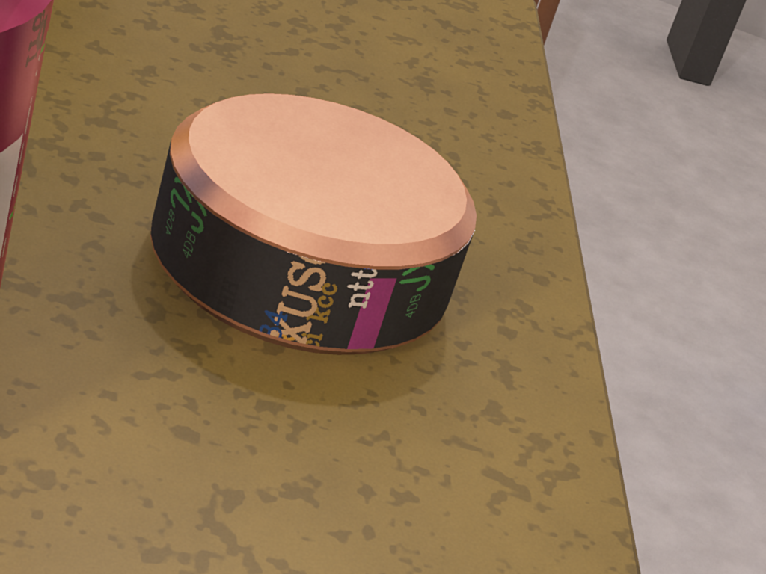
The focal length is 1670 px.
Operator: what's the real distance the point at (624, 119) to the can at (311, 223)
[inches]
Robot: about 89 inches
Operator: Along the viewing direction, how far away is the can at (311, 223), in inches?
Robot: about 17 inches
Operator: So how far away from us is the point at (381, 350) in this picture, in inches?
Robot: about 17 inches
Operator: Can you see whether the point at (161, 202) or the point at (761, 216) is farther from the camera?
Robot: the point at (761, 216)
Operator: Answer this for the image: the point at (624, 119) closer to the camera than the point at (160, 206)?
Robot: nope
